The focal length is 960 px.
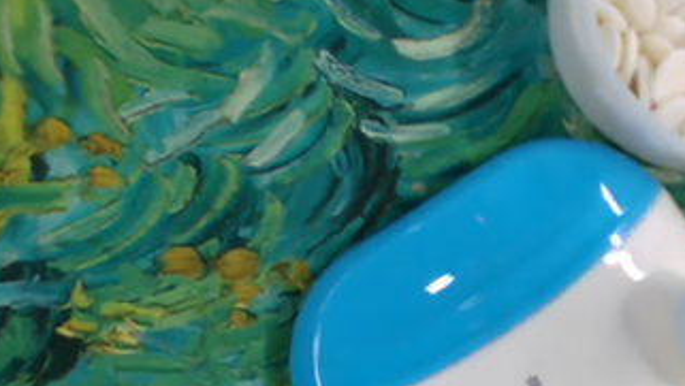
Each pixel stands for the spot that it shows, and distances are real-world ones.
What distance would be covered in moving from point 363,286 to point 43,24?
151mm

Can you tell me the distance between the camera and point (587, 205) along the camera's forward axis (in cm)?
35.2

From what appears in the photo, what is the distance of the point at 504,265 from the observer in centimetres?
34.7

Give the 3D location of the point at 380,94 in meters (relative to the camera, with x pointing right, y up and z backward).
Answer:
(0.015, 0.037, -0.368)

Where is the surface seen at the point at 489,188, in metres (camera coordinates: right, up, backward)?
(0.054, 0.002, -0.353)

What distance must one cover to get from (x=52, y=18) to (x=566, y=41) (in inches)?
7.41

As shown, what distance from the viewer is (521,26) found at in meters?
0.38

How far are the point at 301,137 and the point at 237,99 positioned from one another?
0.091 ft

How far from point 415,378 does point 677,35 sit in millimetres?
153

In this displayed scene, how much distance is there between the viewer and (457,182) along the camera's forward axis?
14.15 inches

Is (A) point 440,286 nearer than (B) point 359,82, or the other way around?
(A) point 440,286

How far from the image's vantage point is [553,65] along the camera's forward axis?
37.6 cm

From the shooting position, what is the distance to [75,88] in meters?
0.35

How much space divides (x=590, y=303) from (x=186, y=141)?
0.521 feet

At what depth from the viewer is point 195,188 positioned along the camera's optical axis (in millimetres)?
357

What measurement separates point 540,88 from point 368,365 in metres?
0.13

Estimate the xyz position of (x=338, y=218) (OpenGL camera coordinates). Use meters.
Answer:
(-0.002, -0.010, -0.363)

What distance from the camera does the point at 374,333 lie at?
34.1 cm

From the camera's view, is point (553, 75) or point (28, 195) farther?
point (553, 75)

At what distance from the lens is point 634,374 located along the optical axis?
346 mm
